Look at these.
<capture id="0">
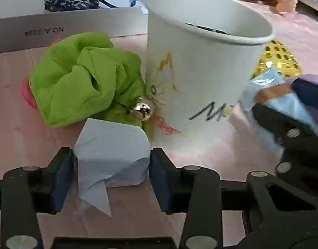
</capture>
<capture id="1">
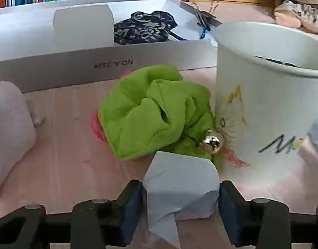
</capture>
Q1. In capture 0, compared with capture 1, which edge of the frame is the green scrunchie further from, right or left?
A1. Right.

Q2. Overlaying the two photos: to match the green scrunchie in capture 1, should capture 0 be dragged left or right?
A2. Right.

